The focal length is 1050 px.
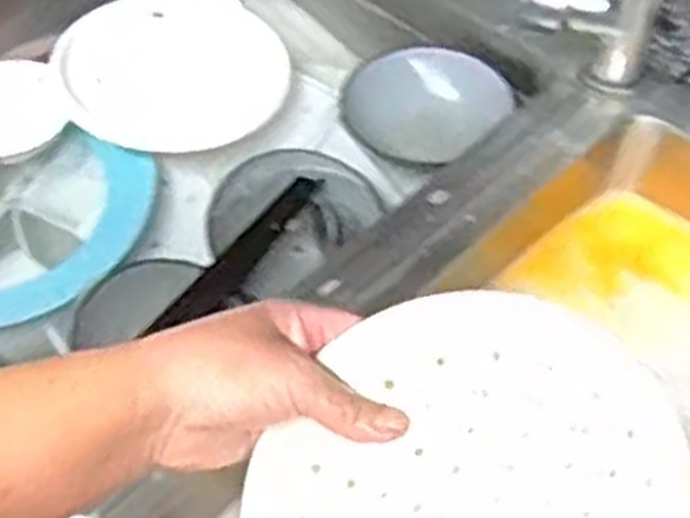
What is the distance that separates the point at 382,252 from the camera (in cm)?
72.2

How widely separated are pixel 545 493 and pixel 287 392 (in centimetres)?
13.3

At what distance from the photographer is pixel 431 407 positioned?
47.4 centimetres

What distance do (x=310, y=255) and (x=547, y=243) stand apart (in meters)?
0.185

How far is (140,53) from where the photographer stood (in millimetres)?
893

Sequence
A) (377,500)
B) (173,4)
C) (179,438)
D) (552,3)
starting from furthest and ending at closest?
1. (173,4)
2. (552,3)
3. (377,500)
4. (179,438)

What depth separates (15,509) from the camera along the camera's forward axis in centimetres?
39.9

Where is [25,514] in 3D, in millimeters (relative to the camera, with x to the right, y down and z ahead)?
(-127, 102, 404)

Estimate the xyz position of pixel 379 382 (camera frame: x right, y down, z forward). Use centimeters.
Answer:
(1.5, 5.5, 47.2)

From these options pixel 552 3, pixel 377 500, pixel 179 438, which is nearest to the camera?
pixel 179 438

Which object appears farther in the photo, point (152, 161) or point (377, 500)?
point (152, 161)

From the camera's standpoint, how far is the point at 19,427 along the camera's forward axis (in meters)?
0.400

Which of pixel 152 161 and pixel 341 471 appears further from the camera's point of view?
pixel 152 161

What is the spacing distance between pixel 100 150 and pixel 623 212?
1.355 feet

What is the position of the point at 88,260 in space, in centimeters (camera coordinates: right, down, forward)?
(-19.4, 0.1, 77.4)

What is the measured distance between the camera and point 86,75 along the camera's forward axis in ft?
2.849

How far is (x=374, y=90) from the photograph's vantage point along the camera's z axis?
2.911 ft

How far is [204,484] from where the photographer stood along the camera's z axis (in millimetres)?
635

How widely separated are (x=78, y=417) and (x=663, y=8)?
1.811ft

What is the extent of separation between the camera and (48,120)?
85.2 centimetres

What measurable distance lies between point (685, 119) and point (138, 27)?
17.77 inches

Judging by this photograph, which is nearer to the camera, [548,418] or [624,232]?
[548,418]

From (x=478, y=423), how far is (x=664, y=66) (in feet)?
1.400
